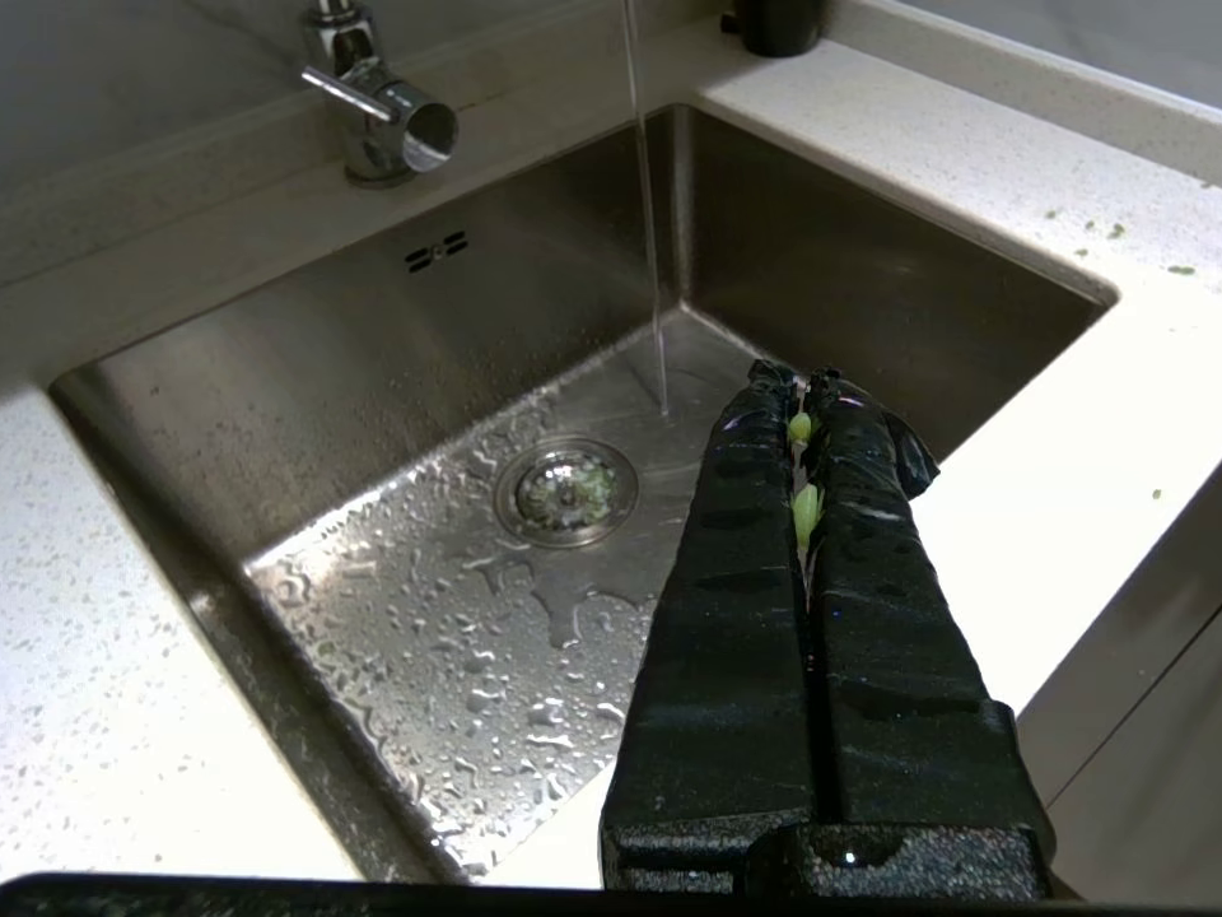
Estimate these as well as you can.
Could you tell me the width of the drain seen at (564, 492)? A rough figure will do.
11 centimetres
